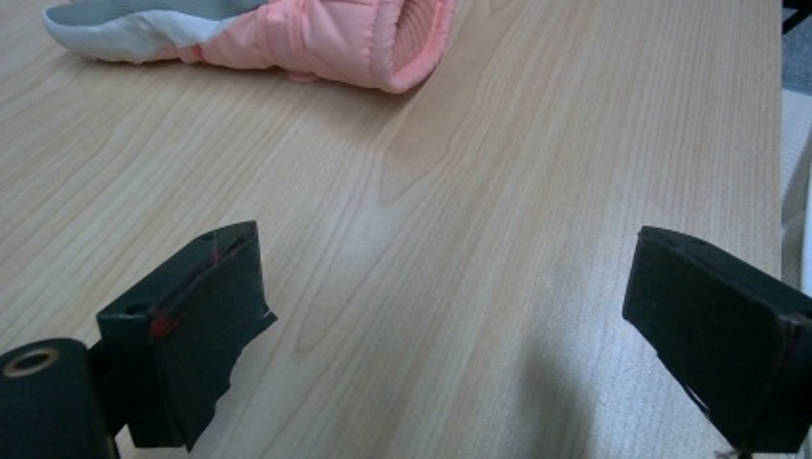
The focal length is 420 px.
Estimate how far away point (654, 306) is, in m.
0.085
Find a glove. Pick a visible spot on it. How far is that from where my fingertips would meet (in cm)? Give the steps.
Where the fingertips would meet: pixel (441, 257), depth: about 11.4 cm
Glove: pixel (368, 43), depth: about 15.4 cm
Ahead = object depth - fingertip depth = 15.4 - 11.4 = 4.0 cm
Right of the fingertips: about -2.3 cm
Down from the fingertips: about -7.7 cm
Distance = sqrt(ahead^2 + right^2 + down^2) = sqrt(4.0^2 + (-2.3)^2 + (-7.7)^2) = 9.0 cm
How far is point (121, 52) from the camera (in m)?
0.196
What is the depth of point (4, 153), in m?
0.180
